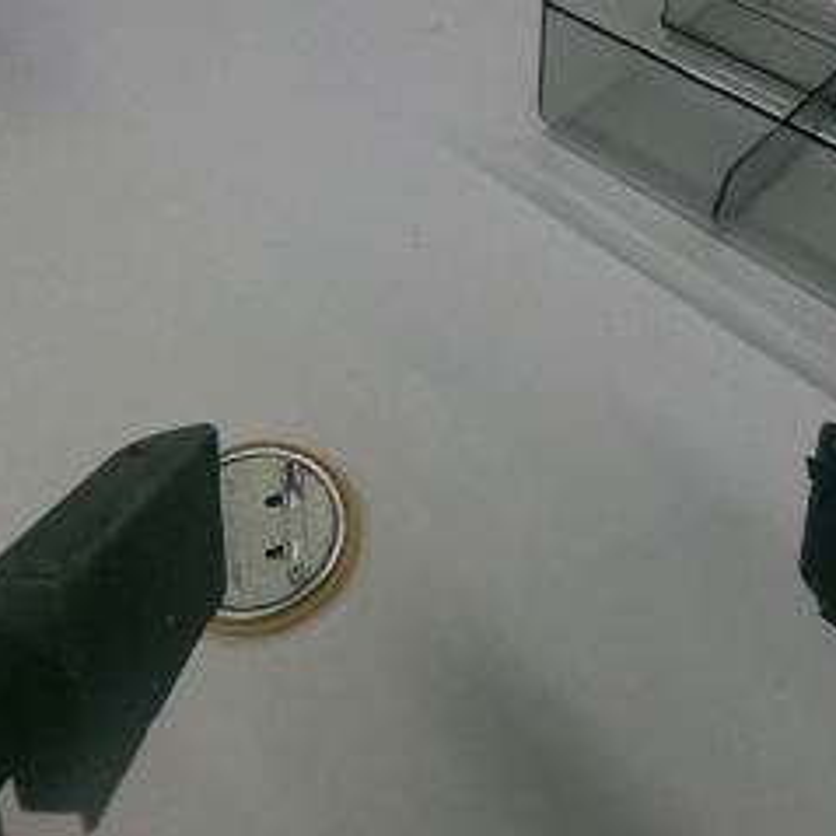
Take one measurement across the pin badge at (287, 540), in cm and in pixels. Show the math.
True span ≈ 4.2 cm
Opposite edges: (284, 626), (292, 445)
Span in pixels = √((292 − 284)² + (626 − 445)²) = 181 px
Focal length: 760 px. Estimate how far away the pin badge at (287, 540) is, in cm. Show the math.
Depth = focal length × true span / span in pixels = 760 × 4.2 / 181 = 17.6 cm
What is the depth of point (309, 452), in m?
0.177
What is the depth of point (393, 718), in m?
0.147
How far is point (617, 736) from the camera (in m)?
0.145
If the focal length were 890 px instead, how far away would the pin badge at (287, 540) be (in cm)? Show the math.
Depth = focal length × true span / span in pixels = 890 × 4.2 / 181 = 20.7 cm
